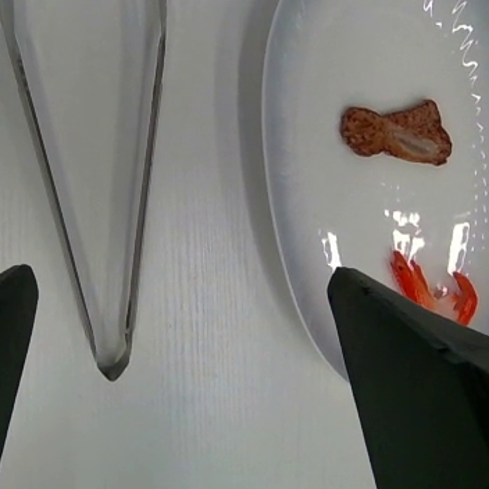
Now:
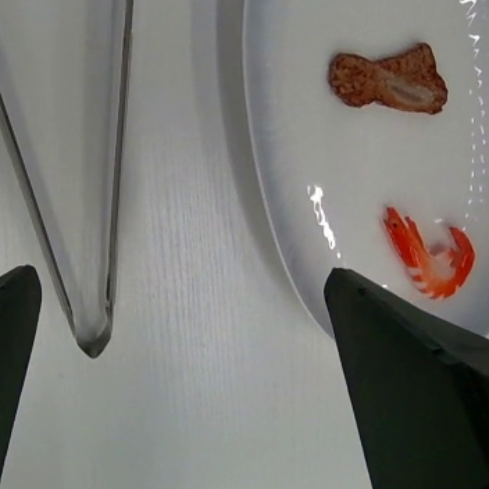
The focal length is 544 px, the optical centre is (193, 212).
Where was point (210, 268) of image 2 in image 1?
[224, 302]
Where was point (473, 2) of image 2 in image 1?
[475, 65]
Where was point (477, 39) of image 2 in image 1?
[479, 98]
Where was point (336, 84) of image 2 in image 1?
[348, 134]
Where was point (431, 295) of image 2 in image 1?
hidden
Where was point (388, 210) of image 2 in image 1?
[394, 253]
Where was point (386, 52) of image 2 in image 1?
[395, 106]
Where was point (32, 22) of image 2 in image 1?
[73, 71]
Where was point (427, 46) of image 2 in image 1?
[432, 103]
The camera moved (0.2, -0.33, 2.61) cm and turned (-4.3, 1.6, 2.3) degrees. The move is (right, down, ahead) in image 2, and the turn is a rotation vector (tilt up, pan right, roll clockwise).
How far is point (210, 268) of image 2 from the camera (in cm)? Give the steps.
Same point in image 1: (224, 302)
Lens distortion: small
Without the rotation = (224, 302) rotated by (4.3, -1.6, -2.3) degrees = (211, 259)
Parallax in y = 259 - 268 = -9 px, too small to triangulate
Depth by eye ≈ 34.5 cm
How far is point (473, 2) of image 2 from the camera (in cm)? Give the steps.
Same point in image 1: (475, 65)
Lens distortion: small
Without the rotation = (475, 65) rotated by (4.3, -1.6, -2.3) degrees = (456, 11)
Parallax in x = 456 - 473 = -17 px
Pixels from centre = 456 - 193 = 263 px
Depth = (focal length × move right - pixels from centre × move ahead) / parallax = (544 × 0.2 - 263 × 2.61) / (-17) = (108.8 - 686.43) / (-17) = -577.63 / (-17) = 34.0 cm
